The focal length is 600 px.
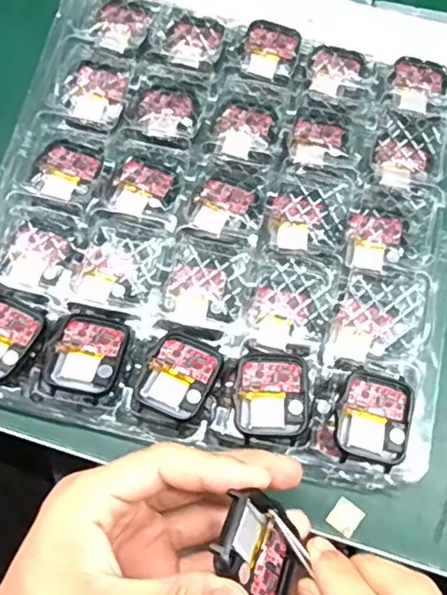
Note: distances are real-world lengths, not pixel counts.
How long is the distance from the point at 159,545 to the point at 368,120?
0.27 metres

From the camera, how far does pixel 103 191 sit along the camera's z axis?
364 millimetres

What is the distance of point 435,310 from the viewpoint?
1.055 feet

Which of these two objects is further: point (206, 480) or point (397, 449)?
point (397, 449)

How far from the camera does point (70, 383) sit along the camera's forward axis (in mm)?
320

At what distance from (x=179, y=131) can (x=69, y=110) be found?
70 millimetres

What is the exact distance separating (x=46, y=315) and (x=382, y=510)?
0.691 ft

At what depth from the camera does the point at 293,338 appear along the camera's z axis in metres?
0.33

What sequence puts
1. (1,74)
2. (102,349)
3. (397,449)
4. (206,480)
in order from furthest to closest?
(1,74), (102,349), (397,449), (206,480)

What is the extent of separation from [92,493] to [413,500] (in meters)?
0.17

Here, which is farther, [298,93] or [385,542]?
[298,93]

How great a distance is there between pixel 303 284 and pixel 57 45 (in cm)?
22.0

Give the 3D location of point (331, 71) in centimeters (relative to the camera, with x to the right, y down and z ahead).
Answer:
(6.9, -14.5, 37.5)

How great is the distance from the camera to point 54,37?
386 millimetres

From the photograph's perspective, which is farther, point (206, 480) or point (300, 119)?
point (300, 119)

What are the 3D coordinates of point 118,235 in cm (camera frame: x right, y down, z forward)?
(-6.0, -3.6, 35.3)

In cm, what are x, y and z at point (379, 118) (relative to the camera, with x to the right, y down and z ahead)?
(9.7, -11.1, 36.1)

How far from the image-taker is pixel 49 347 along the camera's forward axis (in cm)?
32.5

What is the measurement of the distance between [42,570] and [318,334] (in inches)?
6.92

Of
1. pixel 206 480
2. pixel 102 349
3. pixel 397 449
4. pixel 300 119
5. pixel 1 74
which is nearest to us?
pixel 206 480

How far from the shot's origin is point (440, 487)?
0.32m

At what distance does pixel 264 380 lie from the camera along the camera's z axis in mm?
310

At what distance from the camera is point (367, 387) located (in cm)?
30.2
